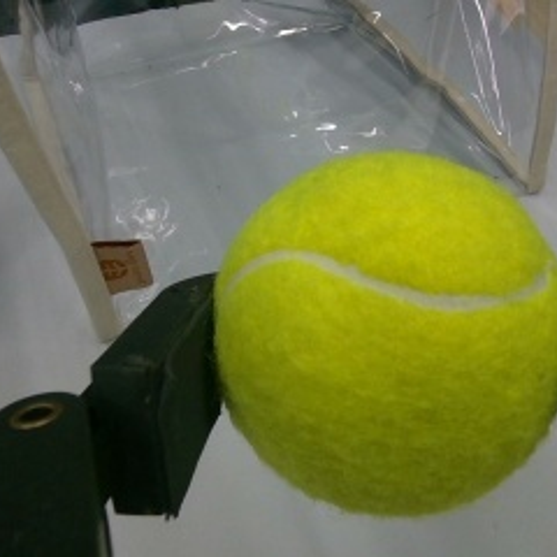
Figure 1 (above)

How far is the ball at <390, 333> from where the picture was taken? I'd say 0.069 meters.
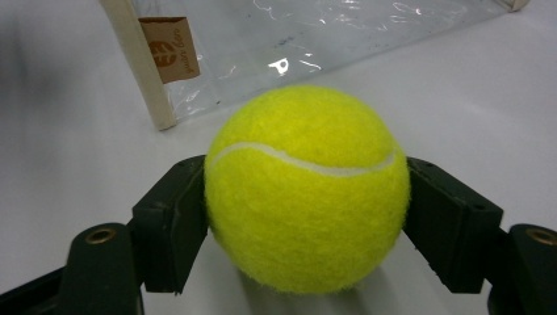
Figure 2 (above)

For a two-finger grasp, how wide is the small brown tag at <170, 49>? My estimate is 0.018 meters.
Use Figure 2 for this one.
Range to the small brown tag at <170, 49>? 0.117 meters from the camera.
